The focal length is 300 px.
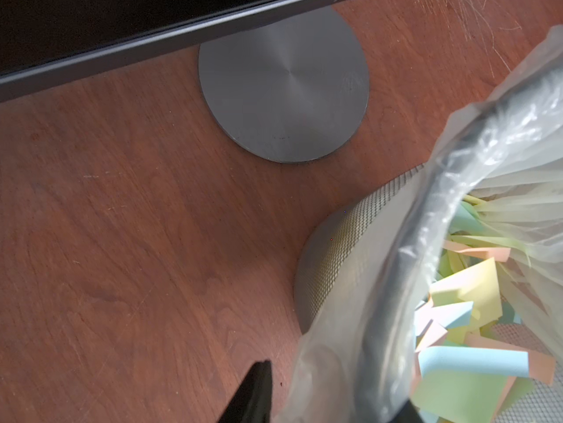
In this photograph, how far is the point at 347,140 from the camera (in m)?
0.335

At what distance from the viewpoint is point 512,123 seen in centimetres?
7.8

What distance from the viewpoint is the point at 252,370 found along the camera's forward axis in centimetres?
9.2

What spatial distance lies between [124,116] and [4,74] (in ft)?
0.609

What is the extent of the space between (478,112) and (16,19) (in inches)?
7.14

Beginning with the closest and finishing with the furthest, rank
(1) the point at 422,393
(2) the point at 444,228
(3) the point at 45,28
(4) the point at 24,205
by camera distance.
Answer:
(2) the point at 444,228 < (3) the point at 45,28 < (1) the point at 422,393 < (4) the point at 24,205

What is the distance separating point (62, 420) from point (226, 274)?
17.6 cm

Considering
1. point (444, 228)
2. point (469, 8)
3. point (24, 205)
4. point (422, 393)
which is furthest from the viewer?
point (469, 8)

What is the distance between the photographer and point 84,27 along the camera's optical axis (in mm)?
140

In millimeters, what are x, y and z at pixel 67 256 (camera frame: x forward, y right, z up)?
(305, -194, -38)

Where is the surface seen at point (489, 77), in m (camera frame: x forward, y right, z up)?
(0.372, 0.295, 0.178)

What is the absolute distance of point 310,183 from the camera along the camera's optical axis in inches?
13.11

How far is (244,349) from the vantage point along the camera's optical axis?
0.317 meters

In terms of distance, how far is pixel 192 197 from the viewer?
319 mm

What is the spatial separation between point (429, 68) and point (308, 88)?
17.4cm

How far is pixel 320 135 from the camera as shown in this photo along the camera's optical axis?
33.1 centimetres

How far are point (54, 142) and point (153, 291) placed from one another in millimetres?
161

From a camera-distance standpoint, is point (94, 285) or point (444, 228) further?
point (94, 285)

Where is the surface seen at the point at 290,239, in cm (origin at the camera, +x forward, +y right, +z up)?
(32.8, 1.2, -2.8)

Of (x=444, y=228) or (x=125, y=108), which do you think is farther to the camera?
(x=125, y=108)

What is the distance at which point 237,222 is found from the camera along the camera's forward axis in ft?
1.058

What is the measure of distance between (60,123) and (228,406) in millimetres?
327

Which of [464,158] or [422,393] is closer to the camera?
[464,158]
